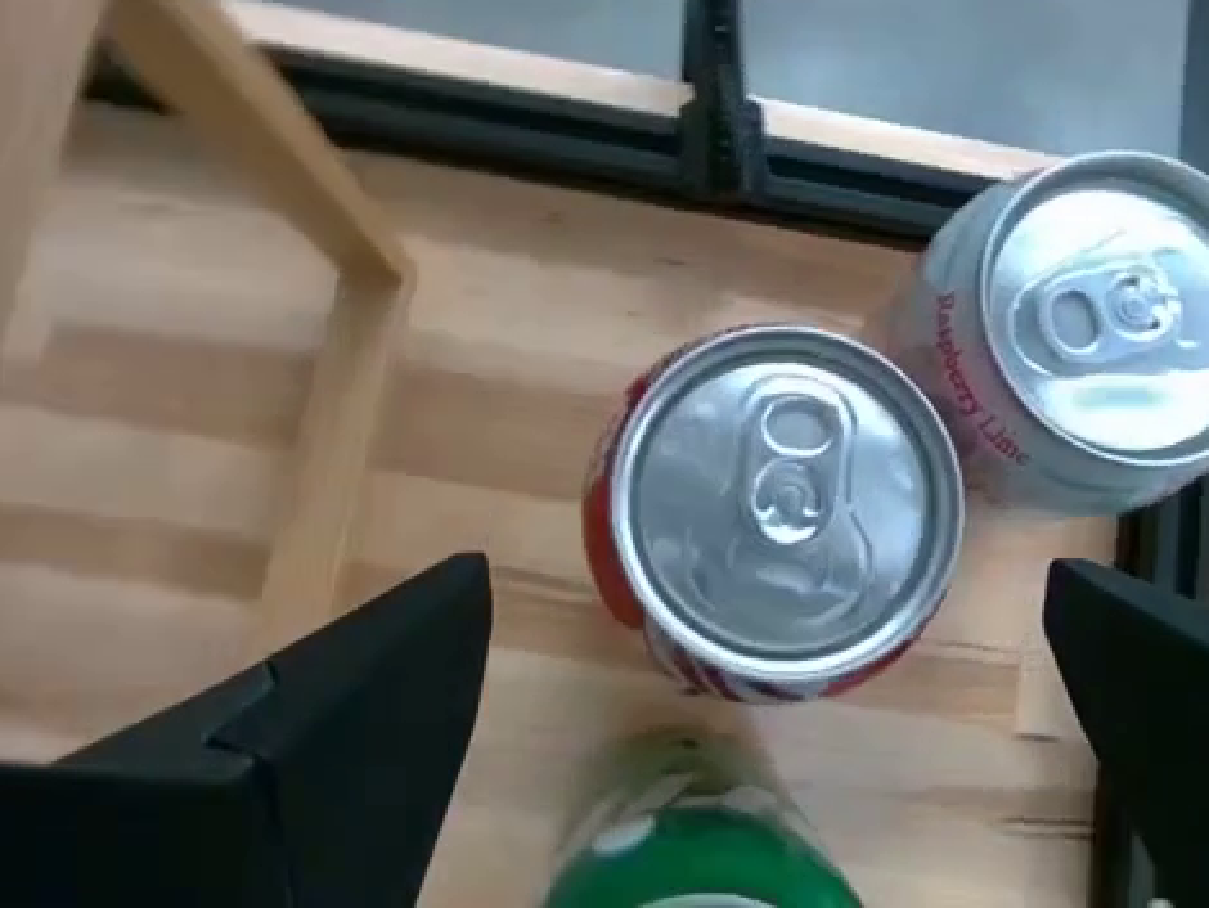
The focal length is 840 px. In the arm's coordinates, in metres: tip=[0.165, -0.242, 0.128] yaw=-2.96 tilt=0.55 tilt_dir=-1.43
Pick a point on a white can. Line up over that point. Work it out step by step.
White can: at (1107, 317)
Going straight down, the gripper lands at: (776, 588)
Gap right in the picture ≈ 0.056 m
Gap up in the picture ≈ 0.045 m
Picture right, in the arm's axes = (cos(yaw), sin(yaw)) = (cos(-2.96), sin(-2.96)) = (-0.984, -0.181)
Picture up, in the arm's axes = (-sin(yaw), cos(yaw)) = (0.181, -0.984)
Move = gap right × picture right + gap up × picture up = 0.056 × (-0.984, -0.181) + 0.045 × (0.181, -0.984) = (-0.047, -0.054) m
Goal = tip + move = (0.165, -0.242) + (-0.047, -0.054) = (0.118, -0.296) m
Distance to move = √((-0.047)² + (-0.054)²) = 0.072 m
Lined up already (within 0.02 m)? 0.072 ≥ 0.02, so no
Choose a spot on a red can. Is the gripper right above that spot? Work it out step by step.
Red can: at (770, 508)
Going straight down, the gripper lands at: (776, 588)
Gap right in the picture ≈ -0.001 m
Gap up in the picture ≈ 0.012 m
Picture right, in the arm's axes = (cos(yaw), sin(yaw)) = (cos(-2.96), sin(-2.96)) = (-0.984, -0.181)
Picture up, in the arm's axes = (-sin(yaw), cos(yaw)) = (0.181, -0.984)
Move = gap right × picture right + gap up × picture up = -0.001 × (-0.984, -0.181) + 0.012 × (0.181, -0.984) = (0.003, -0.012) m
Goal = tip + move = (0.165, -0.242) + (0.003, -0.012) = (0.168, -0.254) m
Distance to move = √(0.003² + (-0.012)²) = 0.012 m
Lined up (within 0.02 m)? 0.012 < 0.02, so yes
